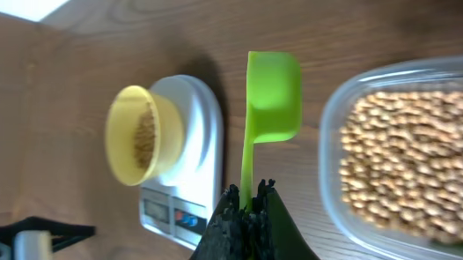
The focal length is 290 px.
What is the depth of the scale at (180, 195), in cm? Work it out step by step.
Actual size ≈ 21.7 cm
Edge pixels: (175, 241), (191, 77)
Size in the image = √((191 − 175)² + (241 − 77)²) = 165 px
Depth = focal length × actual size / size in the image = 290 × 21.7 / 165 = 38.1 cm
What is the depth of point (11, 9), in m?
0.845
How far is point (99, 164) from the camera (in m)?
0.562
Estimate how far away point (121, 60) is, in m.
0.543
